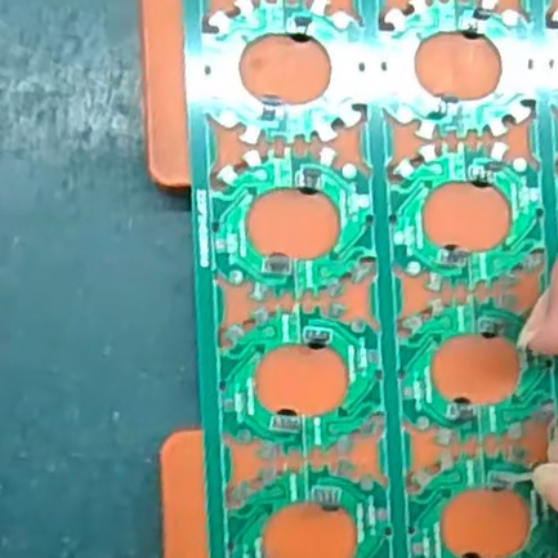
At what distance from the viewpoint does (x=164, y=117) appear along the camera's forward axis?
202 millimetres

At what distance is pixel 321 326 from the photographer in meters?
0.20

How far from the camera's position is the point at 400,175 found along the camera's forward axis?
0.20 metres

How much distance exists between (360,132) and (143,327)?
6.7cm

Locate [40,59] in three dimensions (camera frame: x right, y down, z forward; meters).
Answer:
(-0.055, -0.051, 0.217)

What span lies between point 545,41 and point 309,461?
10.9 cm

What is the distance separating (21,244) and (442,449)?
4.16 inches

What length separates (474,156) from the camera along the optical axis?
0.668 feet

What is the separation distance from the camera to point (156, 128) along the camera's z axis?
0.20 metres

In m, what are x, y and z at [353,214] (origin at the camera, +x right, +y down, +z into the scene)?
(0.017, -0.014, 0.202)

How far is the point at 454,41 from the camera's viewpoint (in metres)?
0.20

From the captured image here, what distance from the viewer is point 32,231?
215 mm

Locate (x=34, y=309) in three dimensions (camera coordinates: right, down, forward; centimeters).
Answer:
(-5.5, 0.7, 21.4)

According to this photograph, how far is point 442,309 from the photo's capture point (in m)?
0.20

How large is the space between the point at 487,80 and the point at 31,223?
0.11 m

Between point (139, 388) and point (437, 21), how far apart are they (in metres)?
0.11

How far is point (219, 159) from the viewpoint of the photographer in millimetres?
201
